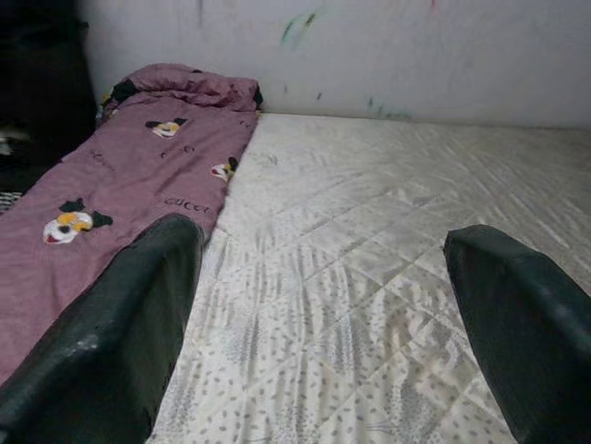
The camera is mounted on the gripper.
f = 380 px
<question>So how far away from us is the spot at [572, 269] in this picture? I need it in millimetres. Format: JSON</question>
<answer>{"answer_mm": 704}</answer>
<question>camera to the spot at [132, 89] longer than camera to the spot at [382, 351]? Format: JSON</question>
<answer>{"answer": true}</answer>
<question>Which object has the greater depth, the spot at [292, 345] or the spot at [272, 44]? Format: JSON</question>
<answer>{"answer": "spot at [272, 44]"}</answer>
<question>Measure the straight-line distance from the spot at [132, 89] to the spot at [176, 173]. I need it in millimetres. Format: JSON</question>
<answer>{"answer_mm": 537}</answer>
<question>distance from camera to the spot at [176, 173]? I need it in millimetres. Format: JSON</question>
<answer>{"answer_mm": 875}</answer>
